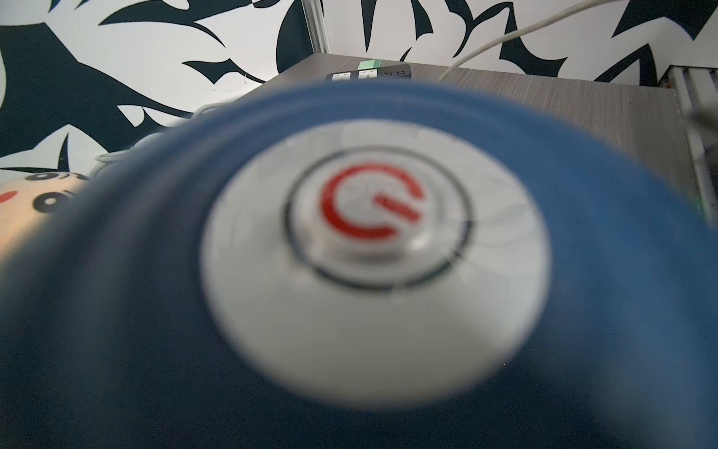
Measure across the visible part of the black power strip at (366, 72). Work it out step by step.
Real span ≈ 18.5 cm
Edge pixels: (327, 74), (410, 71)
Span in the image = √((410 − 327)² + (74 − 71)²) = 83 px
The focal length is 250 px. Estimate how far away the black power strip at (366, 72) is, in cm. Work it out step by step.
Depth = focal length × real span ÷ span in the image = 250 × 18.5 ÷ 83 = 55.7 cm
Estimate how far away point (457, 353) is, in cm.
9.4
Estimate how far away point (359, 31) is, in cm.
63.6
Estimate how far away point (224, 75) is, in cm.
53.7
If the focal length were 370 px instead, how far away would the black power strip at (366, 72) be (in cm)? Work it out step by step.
Depth = focal length × real span ÷ span in the image = 370 × 18.5 ÷ 83 = 82.5 cm
